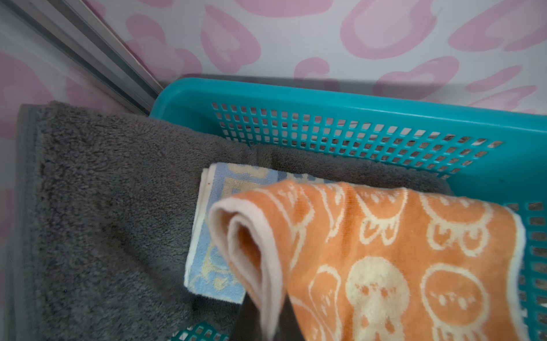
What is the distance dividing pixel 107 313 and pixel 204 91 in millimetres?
176

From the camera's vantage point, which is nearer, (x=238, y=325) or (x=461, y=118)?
(x=238, y=325)

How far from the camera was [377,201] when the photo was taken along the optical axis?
0.542 feet

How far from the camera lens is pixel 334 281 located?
16.5 cm

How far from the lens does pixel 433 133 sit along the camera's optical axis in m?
0.18

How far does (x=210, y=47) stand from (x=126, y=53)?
8.1cm

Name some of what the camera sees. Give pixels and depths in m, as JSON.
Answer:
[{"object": "folded multicolour block-lettered towel", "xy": [214, 267], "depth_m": 0.180}, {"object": "large dark grey terry towel", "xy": [100, 206], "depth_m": 0.123}, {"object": "teal perforated plastic basket", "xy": [325, 95], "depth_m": 0.169}]

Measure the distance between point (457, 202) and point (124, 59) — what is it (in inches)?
12.25

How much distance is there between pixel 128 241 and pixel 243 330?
0.419 ft

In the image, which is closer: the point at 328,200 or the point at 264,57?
the point at 328,200

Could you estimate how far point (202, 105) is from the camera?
0.658 feet

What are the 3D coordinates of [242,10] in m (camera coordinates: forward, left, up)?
(0.145, 0.024, 0.113)

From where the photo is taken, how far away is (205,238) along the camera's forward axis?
176 millimetres

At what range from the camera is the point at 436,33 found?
0.531 ft

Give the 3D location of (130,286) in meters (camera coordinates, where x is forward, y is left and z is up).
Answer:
(0.137, 0.105, -0.079)

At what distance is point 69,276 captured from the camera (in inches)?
4.22

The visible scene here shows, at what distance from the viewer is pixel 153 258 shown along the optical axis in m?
0.16

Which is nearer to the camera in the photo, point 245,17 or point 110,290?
point 110,290
